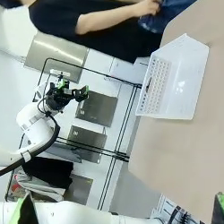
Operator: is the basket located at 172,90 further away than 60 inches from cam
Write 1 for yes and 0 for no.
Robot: 0
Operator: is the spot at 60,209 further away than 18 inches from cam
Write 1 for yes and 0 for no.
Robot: 1
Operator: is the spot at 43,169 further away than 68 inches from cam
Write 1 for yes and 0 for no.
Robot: 1
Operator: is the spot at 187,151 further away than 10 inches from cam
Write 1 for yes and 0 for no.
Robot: 1
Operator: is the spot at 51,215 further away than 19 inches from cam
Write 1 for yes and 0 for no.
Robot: 1
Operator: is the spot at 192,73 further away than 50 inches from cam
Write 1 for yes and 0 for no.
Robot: 0
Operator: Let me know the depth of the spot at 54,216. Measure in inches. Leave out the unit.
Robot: 36.2
